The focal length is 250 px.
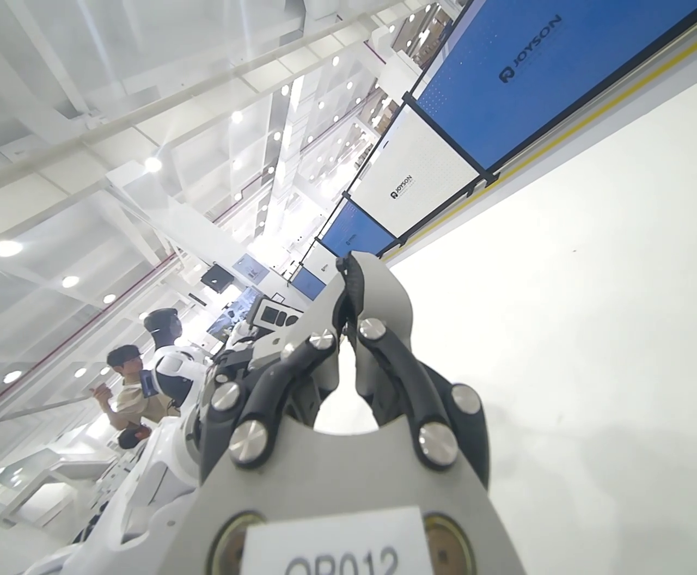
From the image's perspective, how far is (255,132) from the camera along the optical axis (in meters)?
4.11

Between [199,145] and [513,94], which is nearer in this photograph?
[513,94]

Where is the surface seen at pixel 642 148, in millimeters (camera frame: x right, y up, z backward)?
(320, 138, -277)

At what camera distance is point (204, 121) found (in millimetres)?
2844

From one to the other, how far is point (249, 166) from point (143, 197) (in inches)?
91.70

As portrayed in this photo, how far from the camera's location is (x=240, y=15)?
2.93m

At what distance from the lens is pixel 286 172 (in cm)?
528.7

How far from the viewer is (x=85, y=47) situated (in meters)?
2.04

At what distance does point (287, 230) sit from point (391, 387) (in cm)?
598.9

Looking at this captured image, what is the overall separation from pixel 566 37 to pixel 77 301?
5.99 m

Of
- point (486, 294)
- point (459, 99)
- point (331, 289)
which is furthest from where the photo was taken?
point (459, 99)

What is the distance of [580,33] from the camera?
126.2cm

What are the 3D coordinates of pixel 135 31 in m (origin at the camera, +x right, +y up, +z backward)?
(-2.117, 2.231, -2.239)

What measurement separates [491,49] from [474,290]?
1856 mm

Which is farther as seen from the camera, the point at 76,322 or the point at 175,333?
the point at 76,322

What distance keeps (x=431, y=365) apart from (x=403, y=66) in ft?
18.10

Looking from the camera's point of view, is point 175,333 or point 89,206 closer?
point 175,333

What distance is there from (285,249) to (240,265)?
2408 mm

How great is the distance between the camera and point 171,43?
2.54 meters

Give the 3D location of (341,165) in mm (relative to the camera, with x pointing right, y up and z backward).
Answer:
(-492, 2457, -5712)

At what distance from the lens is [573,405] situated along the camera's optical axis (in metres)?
0.18

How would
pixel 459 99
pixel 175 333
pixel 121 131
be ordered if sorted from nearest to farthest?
pixel 175 333
pixel 459 99
pixel 121 131

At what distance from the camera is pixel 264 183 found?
5.24 m
